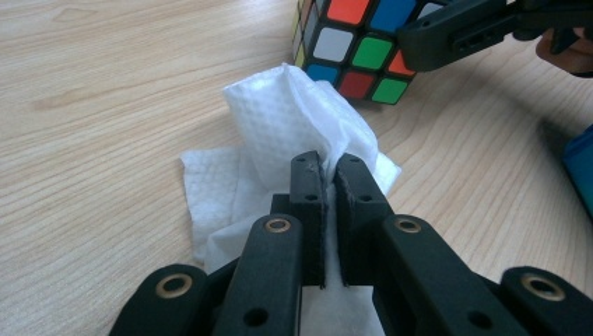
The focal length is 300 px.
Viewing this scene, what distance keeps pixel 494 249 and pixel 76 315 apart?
16.4 centimetres

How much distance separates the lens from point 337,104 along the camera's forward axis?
0.330ft

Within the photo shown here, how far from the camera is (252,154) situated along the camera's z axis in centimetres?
10.3

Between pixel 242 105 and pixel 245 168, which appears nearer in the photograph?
pixel 242 105

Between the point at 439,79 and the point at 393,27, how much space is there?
0.104 m

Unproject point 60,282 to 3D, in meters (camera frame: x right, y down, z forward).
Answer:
(-0.072, 0.035, 0.092)

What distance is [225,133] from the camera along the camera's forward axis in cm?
14.0

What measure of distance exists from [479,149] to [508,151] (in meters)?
0.022

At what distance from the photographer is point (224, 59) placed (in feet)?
0.557

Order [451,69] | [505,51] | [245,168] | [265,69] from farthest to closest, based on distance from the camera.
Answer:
1. [505,51]
2. [451,69]
3. [265,69]
4. [245,168]

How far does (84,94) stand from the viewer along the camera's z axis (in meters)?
0.134

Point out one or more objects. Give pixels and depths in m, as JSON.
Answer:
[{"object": "white wet wipe", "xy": [294, 122], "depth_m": 0.094}]

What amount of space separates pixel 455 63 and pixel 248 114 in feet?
0.665

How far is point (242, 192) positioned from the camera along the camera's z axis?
108 millimetres

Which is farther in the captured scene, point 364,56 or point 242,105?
point 364,56

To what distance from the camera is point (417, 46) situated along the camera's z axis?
0.127 m

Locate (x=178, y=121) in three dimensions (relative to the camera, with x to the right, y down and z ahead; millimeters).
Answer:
(-54, -21, 138)

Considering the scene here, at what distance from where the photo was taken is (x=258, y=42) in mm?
186
